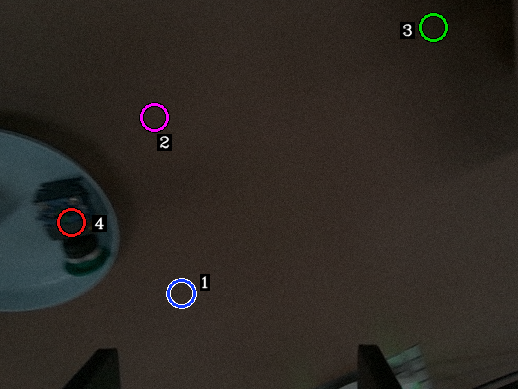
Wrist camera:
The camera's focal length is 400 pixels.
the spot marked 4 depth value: 31.9 cm
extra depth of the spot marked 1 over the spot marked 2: 11.0 cm
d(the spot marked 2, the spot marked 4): 10.6 cm
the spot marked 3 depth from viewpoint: 31.6 cm
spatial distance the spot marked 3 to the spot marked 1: 34.2 cm
